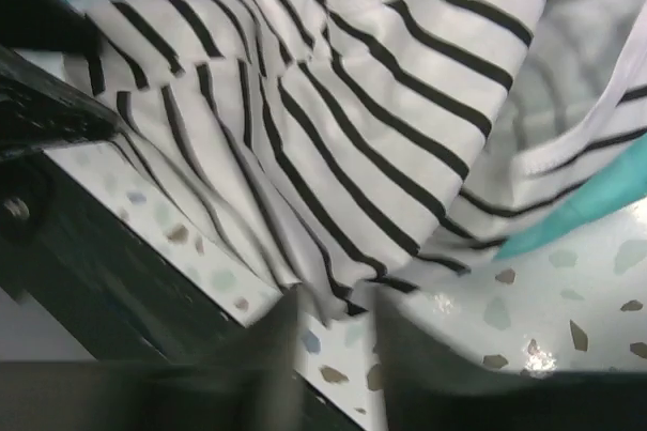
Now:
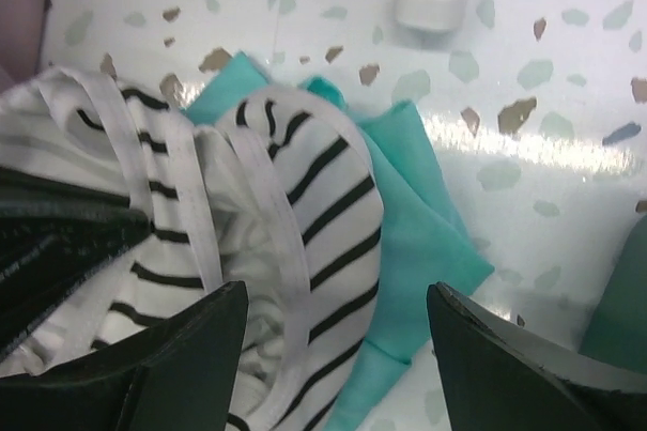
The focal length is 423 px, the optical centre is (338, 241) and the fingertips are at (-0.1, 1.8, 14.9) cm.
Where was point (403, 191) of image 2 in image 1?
out of view
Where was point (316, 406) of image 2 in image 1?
[576, 176]
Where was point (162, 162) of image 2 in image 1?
out of view
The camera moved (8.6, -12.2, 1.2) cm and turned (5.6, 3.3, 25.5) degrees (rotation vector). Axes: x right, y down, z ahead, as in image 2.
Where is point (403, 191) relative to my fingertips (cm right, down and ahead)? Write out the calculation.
Match in image 1: out of view, so can't triangulate
Depth ≈ 16.2 cm
Right of the camera = (x - centre x) * depth / focal length = (403 - 338) * 16.2 / 423 = 2.5 cm
Down from the camera = (y - centre y) * depth / focal length = (191 - 241) * 16.2 / 423 = -1.9 cm
From the fingertips = (right, down, depth) - fingertips = (2.5, -1.9, 16.2) - (-0.1, 1.8, 14.9) = (2.6, -3.7, 1.3) cm
Between the fingers? no
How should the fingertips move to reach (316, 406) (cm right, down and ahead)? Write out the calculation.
Match in image 1: (576, 176)
Lens distortion: small
Corrected for the turn = (576, 176) rotated by (-5.6, -3.3, -25.5) degrees = (502, 132)
Shift in y = 132 - 406 = -274 px
Pixels from centre = 132 - 241 = -109 px
Depth = (focal length * move down - pixels from centre * move ahead) / shift = (423 * (-12.2) - (-109) * 1.2) / (-274) = (-5160.6 - (-130.8)) / (-274) = -5029.8 / (-274) = 18.4 cm
Right of the camera = (x - centre x) * depth / focal length = (316 - 338) * 18.4 / 423 = -1.0 cm
Down from the camera = (y - centre y) * depth / focal length = (406 - 241) * 18.4 / 423 = 7.2 cm
From the fingertips = (right, down, depth) - fingertips = (-1.0, 7.2, 18.4) - (-0.1, 1.8, 14.9) = (-0.9, 5.4, 3.5) cm
Between the fingers? no
